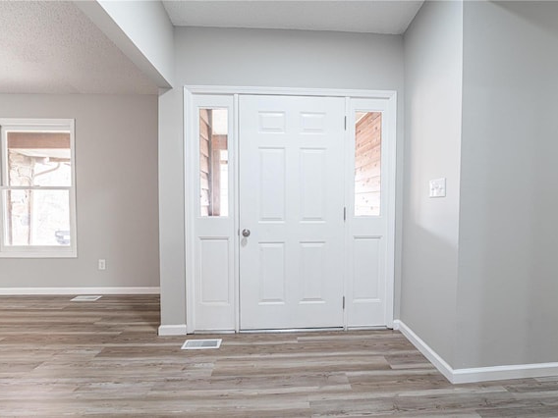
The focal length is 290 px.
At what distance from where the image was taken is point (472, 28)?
1734 mm

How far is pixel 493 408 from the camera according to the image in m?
1.60

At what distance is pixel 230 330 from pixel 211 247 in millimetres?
767

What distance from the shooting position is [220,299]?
2602mm

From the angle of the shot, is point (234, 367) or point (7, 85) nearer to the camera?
point (234, 367)

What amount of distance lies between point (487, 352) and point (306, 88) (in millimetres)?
2409

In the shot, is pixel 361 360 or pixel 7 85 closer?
pixel 361 360

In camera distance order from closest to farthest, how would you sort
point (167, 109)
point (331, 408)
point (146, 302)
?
1. point (331, 408)
2. point (167, 109)
3. point (146, 302)

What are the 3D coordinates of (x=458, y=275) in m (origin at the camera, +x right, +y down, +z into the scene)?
(1.15, 0.43, 1.79)

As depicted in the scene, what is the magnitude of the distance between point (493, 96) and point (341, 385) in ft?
6.86

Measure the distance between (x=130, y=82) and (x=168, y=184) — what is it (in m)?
1.66

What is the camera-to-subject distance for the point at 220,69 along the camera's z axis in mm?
2509

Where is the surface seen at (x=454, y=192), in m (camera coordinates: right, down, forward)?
(1.13, -0.10, 1.80)

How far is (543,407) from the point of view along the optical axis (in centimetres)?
160

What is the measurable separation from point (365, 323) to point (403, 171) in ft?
4.73

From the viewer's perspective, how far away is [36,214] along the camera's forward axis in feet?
12.6

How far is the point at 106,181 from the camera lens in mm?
3720

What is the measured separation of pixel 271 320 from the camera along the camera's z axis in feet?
8.60

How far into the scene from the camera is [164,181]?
2522 millimetres

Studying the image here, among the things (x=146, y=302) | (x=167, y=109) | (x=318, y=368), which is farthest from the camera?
(x=146, y=302)

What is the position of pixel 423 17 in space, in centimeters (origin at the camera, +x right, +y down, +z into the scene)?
(112, -149, 217)

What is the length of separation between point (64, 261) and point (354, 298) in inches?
142

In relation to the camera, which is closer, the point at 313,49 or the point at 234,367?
the point at 234,367
